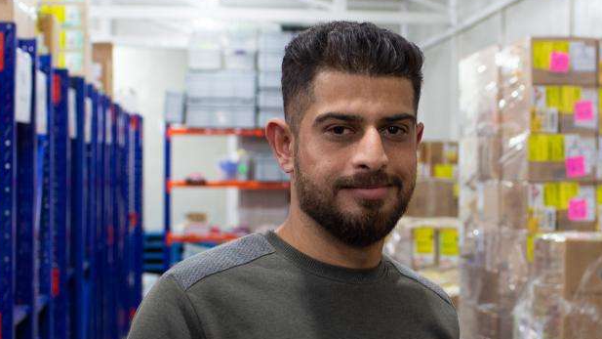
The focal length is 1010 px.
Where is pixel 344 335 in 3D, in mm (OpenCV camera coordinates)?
(75, 281, 1708)

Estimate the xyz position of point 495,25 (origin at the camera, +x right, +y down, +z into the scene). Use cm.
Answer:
(233, -172, 1190)

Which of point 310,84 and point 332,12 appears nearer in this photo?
point 310,84

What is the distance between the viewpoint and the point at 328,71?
172cm

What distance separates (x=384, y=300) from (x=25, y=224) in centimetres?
299

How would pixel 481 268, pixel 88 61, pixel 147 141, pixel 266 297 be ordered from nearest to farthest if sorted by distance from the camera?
pixel 266 297 < pixel 481 268 < pixel 88 61 < pixel 147 141

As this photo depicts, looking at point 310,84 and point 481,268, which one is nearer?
point 310,84

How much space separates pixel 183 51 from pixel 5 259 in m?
16.8

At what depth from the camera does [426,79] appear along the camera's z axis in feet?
52.7

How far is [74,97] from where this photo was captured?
5.96 m

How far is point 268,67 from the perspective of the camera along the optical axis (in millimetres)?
11046

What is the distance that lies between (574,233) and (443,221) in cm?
346

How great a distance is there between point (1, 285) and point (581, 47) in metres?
3.16

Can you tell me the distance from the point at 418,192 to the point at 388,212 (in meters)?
7.21

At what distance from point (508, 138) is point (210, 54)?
6.11 metres

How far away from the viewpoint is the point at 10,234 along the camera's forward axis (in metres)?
3.99

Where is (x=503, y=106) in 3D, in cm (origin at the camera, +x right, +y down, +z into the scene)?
(115, -35, 562)

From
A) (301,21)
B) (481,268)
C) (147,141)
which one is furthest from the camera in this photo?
(147,141)

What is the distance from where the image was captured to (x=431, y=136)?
1586 cm

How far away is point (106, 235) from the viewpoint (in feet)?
27.3

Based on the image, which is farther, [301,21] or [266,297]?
[301,21]

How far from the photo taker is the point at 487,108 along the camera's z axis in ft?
19.2

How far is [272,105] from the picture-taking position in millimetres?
10972
